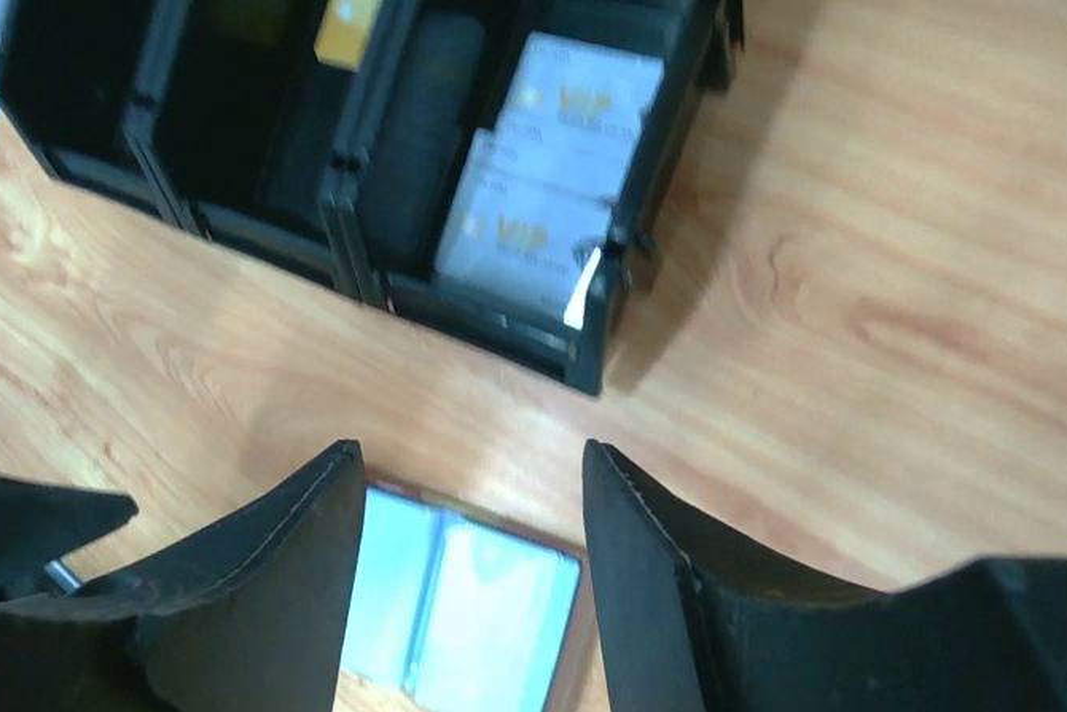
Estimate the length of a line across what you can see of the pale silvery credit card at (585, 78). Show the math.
True span: about 3.8 cm
Edge pixels: (574, 126), (594, 46)
Span in pixels = sqrt((594 - 574)^2 + (126 - 46)^2) = 82 px
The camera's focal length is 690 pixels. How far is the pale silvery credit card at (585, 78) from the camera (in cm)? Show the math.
Depth = focal length * true span / span in pixels = 690 * 3.8 / 82 = 32.0 cm
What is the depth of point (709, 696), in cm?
6.4
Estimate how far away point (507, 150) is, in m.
0.326
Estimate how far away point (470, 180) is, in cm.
33.2
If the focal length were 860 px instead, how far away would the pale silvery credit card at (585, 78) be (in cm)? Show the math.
Depth = focal length * true span / span in pixels = 860 * 3.8 / 82 = 39.9 cm
